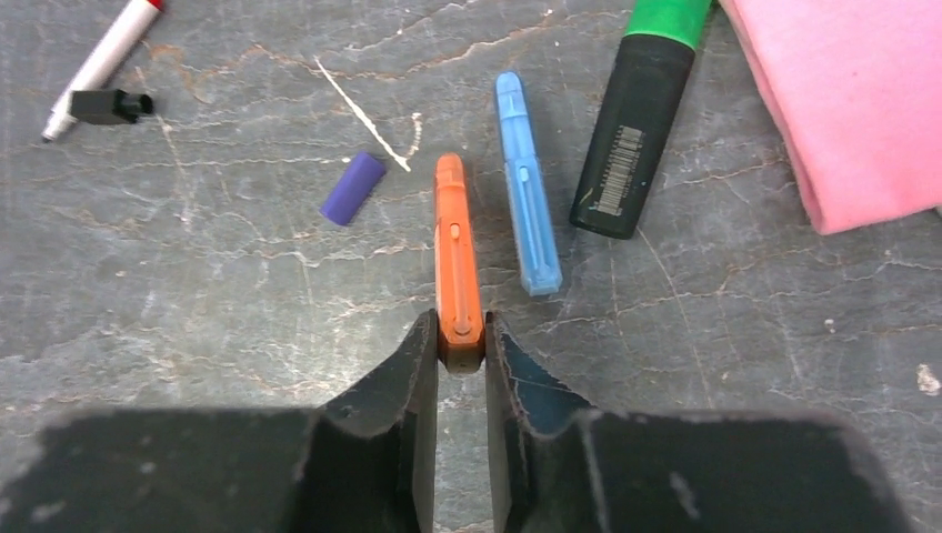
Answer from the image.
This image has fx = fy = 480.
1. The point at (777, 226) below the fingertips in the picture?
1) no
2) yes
1) no
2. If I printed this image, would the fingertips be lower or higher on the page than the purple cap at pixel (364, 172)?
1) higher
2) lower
2) lower
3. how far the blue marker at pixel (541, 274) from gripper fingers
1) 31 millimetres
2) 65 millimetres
1) 31 millimetres
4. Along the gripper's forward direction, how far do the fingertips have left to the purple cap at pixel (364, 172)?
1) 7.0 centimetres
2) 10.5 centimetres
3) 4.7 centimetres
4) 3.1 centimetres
1) 7.0 centimetres
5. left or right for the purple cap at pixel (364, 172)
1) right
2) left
2) left
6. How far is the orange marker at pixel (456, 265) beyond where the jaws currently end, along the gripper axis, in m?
0.012 metres
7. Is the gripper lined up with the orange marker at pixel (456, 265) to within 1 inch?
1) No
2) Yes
2) Yes
